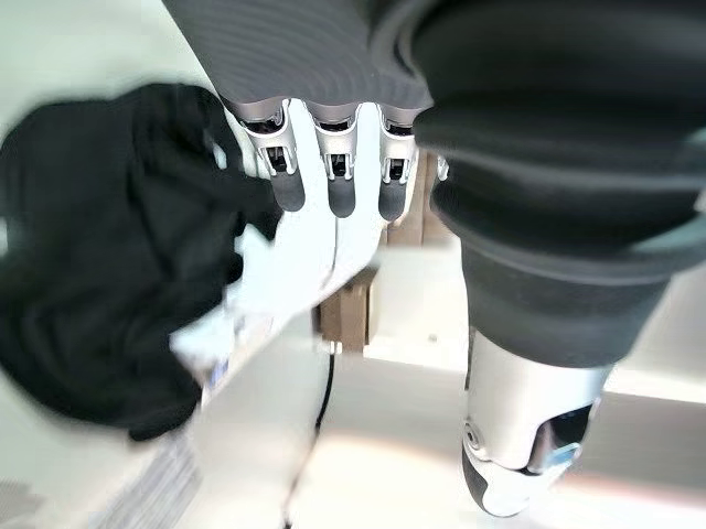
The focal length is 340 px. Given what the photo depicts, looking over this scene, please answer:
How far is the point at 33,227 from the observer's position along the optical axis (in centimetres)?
23.1

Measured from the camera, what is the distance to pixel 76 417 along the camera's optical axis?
0.286 metres

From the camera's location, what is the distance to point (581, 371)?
0.081m

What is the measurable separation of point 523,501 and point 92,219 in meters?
0.317

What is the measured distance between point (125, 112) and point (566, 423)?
1.162 feet

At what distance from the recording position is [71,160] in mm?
244

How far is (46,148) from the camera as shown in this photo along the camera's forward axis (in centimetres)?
23.4

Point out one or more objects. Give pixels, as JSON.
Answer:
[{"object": "black cloth", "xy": [99, 276]}]

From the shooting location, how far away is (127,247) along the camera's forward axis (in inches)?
10.32

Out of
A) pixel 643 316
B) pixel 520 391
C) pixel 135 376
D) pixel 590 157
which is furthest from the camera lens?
pixel 135 376

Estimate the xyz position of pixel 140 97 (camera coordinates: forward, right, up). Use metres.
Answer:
(0.289, -0.185, 0.158)

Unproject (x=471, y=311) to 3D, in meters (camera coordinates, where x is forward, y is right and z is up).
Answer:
(0.093, 0.030, -0.007)

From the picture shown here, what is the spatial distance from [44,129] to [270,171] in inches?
8.27

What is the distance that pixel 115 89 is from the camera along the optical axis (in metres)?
0.297

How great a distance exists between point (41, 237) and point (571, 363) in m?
0.311

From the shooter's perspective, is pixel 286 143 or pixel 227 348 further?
pixel 227 348

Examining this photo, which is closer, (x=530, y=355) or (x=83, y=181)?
(x=530, y=355)

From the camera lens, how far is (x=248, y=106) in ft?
0.289
